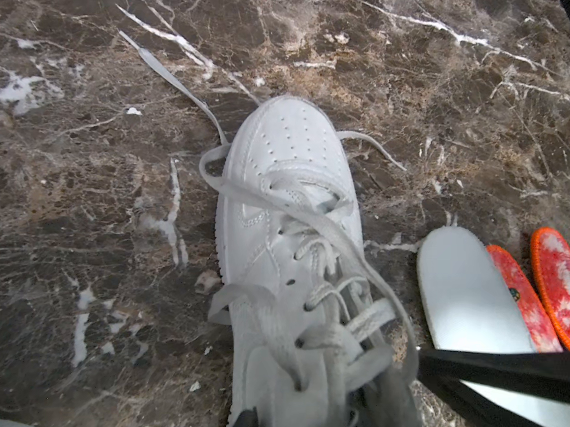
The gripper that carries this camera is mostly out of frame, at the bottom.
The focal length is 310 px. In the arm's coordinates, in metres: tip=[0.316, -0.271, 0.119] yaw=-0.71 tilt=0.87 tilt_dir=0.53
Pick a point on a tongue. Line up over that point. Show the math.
Tongue: pixel (314, 409)
Going straight down, the gripper lands at: (299, 420)
Error right in the image ≈ -0.002 m
Error up in the image ≈ 0.005 m
Image right, in the arm's axes = (cos(yaw), sin(yaw)) = (cos(-0.71), sin(-0.71)) = (0.758, -0.652)
Image up, in the arm's axes = (-sin(yaw), cos(yaw)) = (0.652, 0.758)
Move = error right × image right + error up × image up = -0.002 × (0.758, -0.652) + 0.005 × (0.652, 0.758) = (0.002, 0.005) m
Goal = tip + move = (0.316, -0.271) + (0.002, 0.005) = (0.318, -0.266) m
Length of the move = √(0.002² + 0.005²) = 0.005 m
Lined up to begin with (within 0.02 m)? 0.005 < 0.02, so yes
